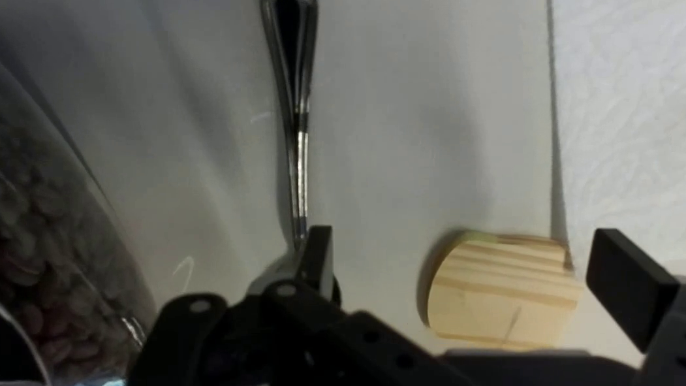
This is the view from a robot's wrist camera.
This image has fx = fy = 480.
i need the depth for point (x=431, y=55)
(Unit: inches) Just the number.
6.8
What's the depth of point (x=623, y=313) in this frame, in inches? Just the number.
5.3
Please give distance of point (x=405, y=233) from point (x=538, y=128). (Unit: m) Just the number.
0.071
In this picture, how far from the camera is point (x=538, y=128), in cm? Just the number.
18.3
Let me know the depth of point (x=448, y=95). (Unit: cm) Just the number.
18.0
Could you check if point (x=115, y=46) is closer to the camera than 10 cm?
no
